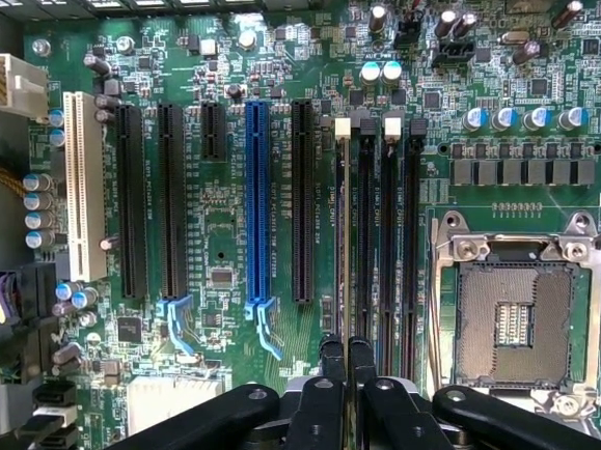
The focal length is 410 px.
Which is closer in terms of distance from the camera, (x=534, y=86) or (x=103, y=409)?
(x=534, y=86)

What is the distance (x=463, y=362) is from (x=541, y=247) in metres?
0.063

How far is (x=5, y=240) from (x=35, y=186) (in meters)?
0.029

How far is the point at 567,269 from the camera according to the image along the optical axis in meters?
0.178

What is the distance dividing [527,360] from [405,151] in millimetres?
110

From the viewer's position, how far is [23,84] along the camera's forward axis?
0.180m

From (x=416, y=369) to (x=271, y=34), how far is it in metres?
0.169

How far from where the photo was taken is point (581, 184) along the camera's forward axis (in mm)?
171

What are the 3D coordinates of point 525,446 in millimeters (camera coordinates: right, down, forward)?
(48, 47, 84)

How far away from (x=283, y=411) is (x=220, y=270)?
102 mm

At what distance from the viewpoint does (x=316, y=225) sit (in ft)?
0.622

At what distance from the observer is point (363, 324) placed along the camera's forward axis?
0.617 feet

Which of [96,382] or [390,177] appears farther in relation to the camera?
[96,382]

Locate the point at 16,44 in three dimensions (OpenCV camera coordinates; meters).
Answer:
(-0.137, -0.087, 0.198)

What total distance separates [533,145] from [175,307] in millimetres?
176

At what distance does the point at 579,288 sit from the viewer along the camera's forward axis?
0.587 ft

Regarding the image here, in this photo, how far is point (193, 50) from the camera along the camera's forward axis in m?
0.191

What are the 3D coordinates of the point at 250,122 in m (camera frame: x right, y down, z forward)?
(-0.022, -0.046, 0.184)

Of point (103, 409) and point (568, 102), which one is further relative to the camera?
point (103, 409)

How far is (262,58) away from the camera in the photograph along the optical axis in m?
0.189

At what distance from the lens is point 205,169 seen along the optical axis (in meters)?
0.194
